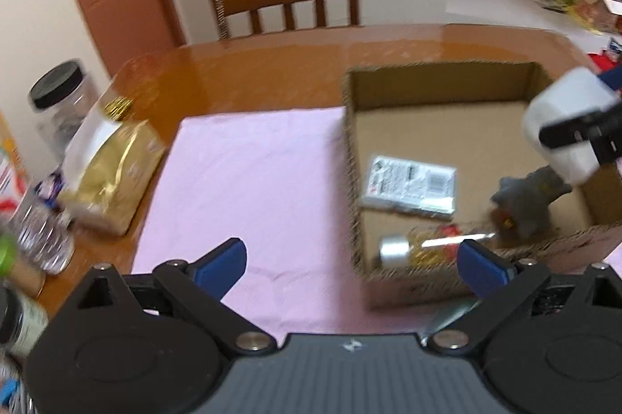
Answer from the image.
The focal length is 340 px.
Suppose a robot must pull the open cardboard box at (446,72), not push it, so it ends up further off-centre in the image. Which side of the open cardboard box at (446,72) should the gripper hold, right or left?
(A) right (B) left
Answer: A
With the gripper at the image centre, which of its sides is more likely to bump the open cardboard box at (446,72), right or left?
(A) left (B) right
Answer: B
